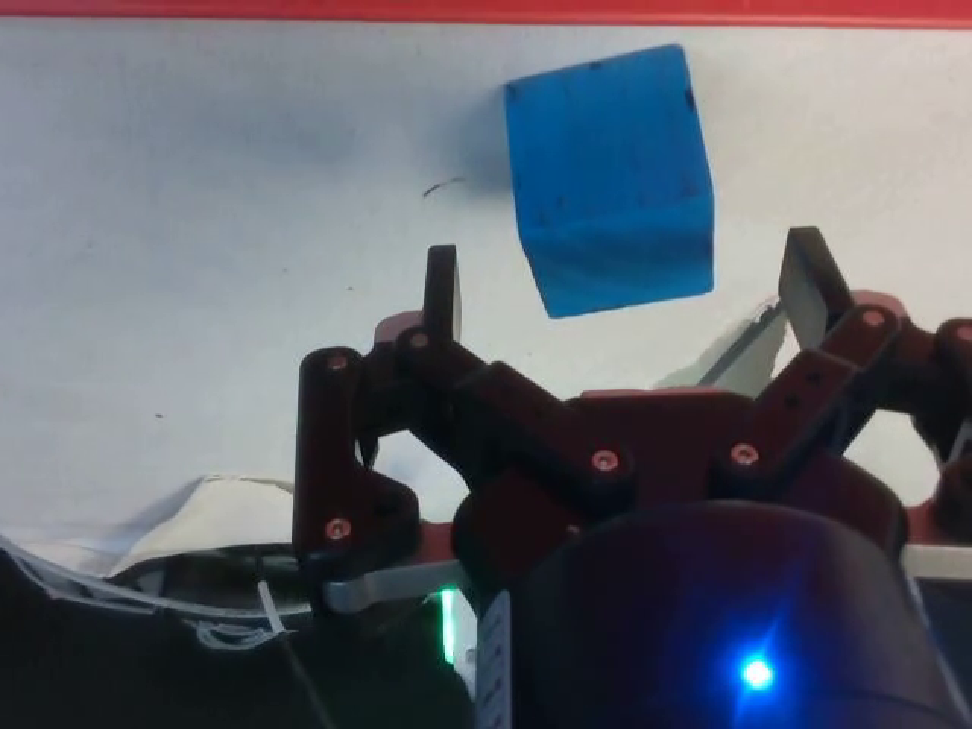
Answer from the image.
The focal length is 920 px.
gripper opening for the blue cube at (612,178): 0.049 metres.
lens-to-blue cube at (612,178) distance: 0.236 metres.
